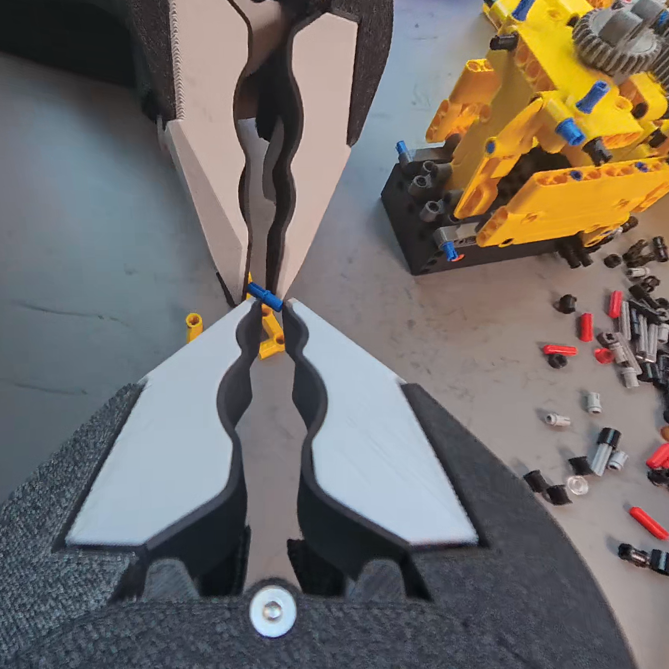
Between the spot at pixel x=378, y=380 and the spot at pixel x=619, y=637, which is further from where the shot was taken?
spot at pixel x=378, y=380

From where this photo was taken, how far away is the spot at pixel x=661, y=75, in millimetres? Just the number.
200

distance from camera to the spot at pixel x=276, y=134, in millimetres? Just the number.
170

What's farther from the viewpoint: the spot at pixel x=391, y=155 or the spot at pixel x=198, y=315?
spot at pixel x=391, y=155

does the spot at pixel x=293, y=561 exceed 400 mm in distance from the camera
nope

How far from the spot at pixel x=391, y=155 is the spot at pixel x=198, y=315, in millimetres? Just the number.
160

